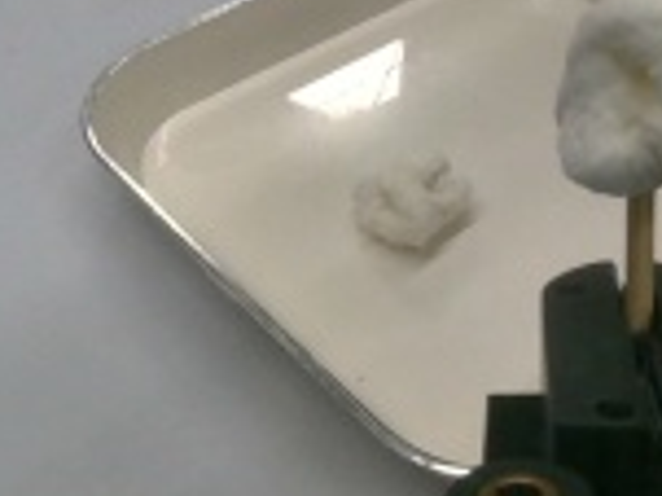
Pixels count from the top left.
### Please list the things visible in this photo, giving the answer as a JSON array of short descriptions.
["shallow pale tray with a shiny rim", "small clump of white fluffy material", "white fluffy wad on a wooden stick", "black gripper", "plain grey surface"]

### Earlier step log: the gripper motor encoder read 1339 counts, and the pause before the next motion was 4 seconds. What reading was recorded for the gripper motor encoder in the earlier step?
1339 counts

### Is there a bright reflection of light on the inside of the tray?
Yes, there is.

### Report the depth value at the point at (238,467). I need it in inches. Tell me briefly.
Looks like 7.2 inches.

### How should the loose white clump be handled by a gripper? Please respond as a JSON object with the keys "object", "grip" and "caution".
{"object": "loose white fluffy clump", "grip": "close gently around its sides from above", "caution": "avoid pulling sharply, as the soft material may come apart"}

### Quick one: depth of the white tray @ (238,59) (inches)? Tell me briefly.
10.0 inches or so.

